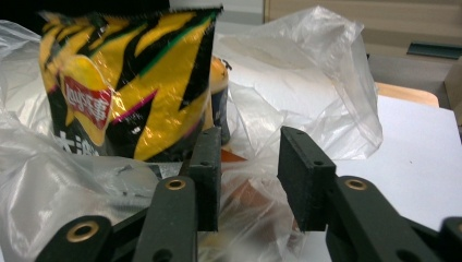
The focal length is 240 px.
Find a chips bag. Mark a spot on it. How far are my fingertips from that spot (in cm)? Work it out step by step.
Where the fingertips would meet: pixel (249, 144), depth ≈ 11.2 cm
Chips bag: pixel (125, 67), depth ≈ 12.3 cm
Ahead = object depth − fingertip depth = 12.3 − 11.2 = 1.1 cm
Right of the fingertips ≈ -6.4 cm
Down from the fingertips ≈ -4.0 cm
Distance = √(ahead² + right² + down²) = √(1.1² + (-6.4)² + (-4.0)²) = 7.6 cm
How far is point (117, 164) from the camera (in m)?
0.147
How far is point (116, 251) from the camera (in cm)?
6.0
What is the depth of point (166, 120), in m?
0.121
